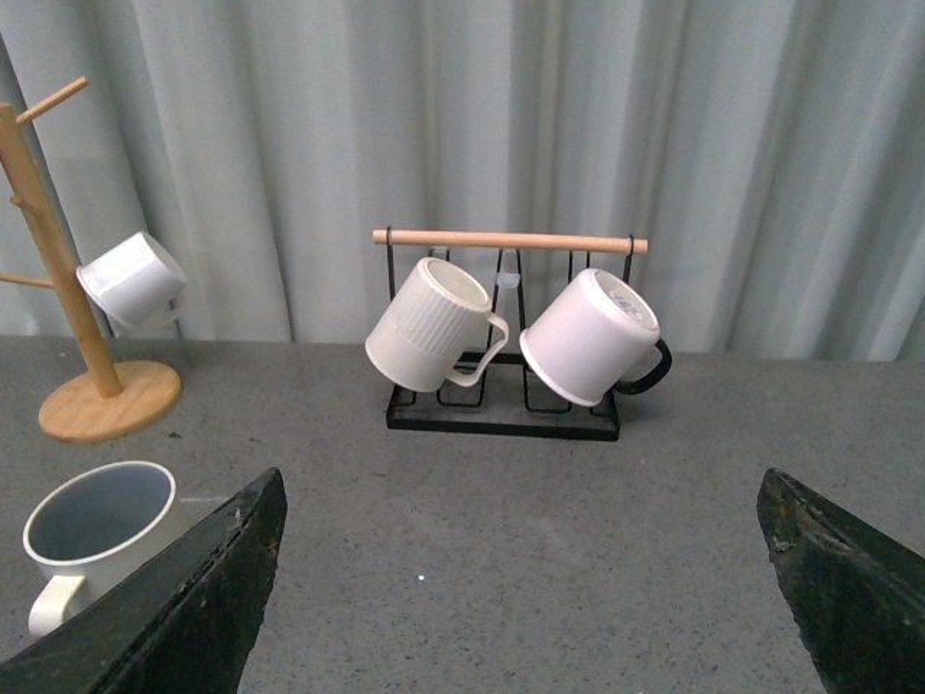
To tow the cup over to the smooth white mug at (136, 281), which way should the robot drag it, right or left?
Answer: Left
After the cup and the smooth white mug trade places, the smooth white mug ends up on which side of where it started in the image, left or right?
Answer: Right
